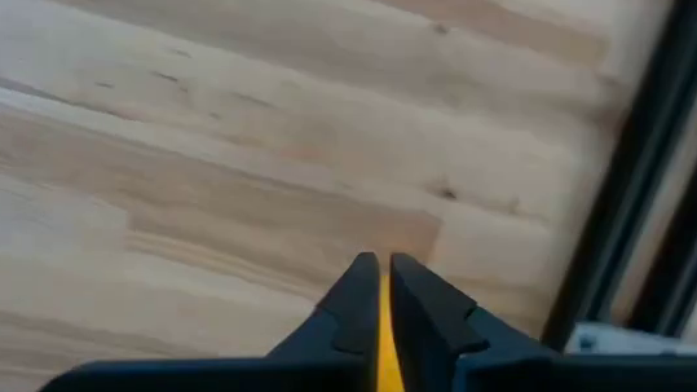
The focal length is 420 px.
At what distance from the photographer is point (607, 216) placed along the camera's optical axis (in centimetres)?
24.2

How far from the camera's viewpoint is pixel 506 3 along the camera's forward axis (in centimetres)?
22.1

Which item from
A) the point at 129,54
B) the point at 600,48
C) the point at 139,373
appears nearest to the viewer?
the point at 139,373

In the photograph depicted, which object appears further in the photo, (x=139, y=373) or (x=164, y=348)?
(x=164, y=348)

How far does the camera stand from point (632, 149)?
0.775ft

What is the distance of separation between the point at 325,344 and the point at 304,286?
18.8 cm

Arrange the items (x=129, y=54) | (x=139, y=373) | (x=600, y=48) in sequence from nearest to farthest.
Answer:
(x=139, y=373) < (x=129, y=54) < (x=600, y=48)

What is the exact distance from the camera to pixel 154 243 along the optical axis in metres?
0.232

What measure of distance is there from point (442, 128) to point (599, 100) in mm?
92

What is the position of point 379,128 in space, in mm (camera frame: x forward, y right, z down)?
(229, 17, -37)

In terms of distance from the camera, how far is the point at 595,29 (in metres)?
0.228

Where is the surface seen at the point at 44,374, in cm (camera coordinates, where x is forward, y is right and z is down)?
(24.2, -17.8, 10.4)

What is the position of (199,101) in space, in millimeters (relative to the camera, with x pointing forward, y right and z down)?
(218, -77, -49)

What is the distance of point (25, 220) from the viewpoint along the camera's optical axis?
0.223 meters

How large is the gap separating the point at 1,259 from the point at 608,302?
34.4cm

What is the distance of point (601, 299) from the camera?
245 mm

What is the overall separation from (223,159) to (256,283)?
0.241ft

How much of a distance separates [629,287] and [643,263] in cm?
1.7

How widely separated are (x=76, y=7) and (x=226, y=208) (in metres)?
0.122

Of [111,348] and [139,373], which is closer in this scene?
[139,373]

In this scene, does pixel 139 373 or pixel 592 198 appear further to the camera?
pixel 592 198

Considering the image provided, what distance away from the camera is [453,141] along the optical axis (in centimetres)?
23.5

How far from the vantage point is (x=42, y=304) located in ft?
0.766
